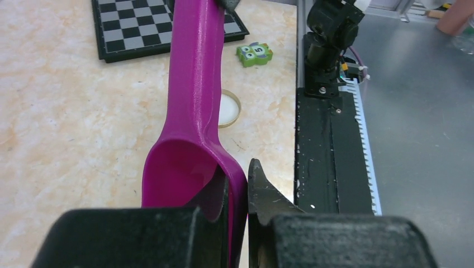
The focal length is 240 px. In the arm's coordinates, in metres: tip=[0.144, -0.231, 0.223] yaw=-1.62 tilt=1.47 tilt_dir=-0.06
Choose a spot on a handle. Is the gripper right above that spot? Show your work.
Handle: pixel (198, 23)
Spot straight below the gripper: (233, 238)
Offset right in the image ≈ -0.024 m
Offset up in the image ≈ 0.044 m
Image right, in the arm's axes = (cos(yaw), sin(yaw)) = (cos(-1.62), sin(-1.62)) = (-0.049, -0.999)
Image up, in the arm's axes = (-sin(yaw), cos(yaw)) = (0.999, -0.049)
Move = offset right * image right + offset up * image up = -0.024 * (-0.049, -0.999) + 0.044 * (0.999, -0.049) = (0.045, 0.022) m
New position = tip + move = (0.144, -0.231) + (0.045, 0.022) = (0.189, -0.209) m
Length of the move = sqrt(0.045^2 + 0.022^2) = 0.050 m
Lined up (within 0.02 m)? 0.050 >= 0.02, so no
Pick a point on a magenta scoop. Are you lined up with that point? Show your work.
Magenta scoop: pixel (186, 156)
Spot straight below the gripper: (233, 238)
Offset right in the image ≈ -0.030 m
Offset up in the image ≈ -0.005 m, ignoring height (the point only appears above the landing spot because of the viewpoint)
Image right, in the arm's axes = (cos(yaw), sin(yaw)) = (cos(-1.62), sin(-1.62)) = (-0.049, -0.999)
Image up, in the arm's axes = (-sin(yaw), cos(yaw)) = (0.999, -0.049)
Move = offset right * image right + offset up * image up = -0.030 * (-0.049, -0.999) + (-0.005) * (0.999, -0.049) = (-0.004, 0.030) m
New position = tip + move = (0.144, -0.231) + (-0.004, 0.030) = (0.140, -0.201) m
Length of the move = sqrt((-0.004)^2 + 0.030^2) = 0.030 m
Lined up (within 0.02 m)? 0.030 >= 0.02, so no
